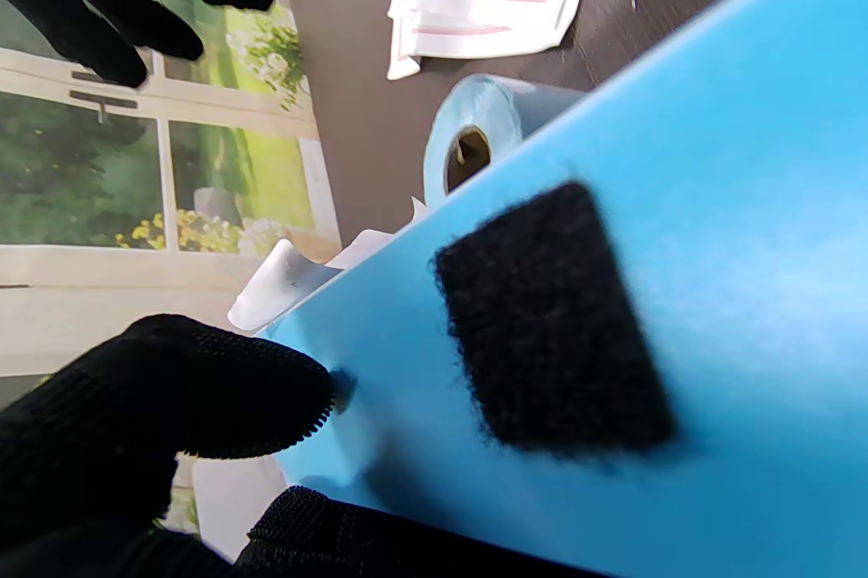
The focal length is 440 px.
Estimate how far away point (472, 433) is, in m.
0.07
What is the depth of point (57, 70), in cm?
52.6
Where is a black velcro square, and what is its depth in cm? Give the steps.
Position in the image: (550, 323)
Edge pixels: (501, 212), (590, 455)
Size in pixels = √((590 - 501)² + (455 - 212)²) = 259 px
Actual size ≈ 3.3 cm
Distance = focal length · actual size / size in pixels = 440 · 3.3 / 259 = 5.6 cm
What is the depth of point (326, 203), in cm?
61.8
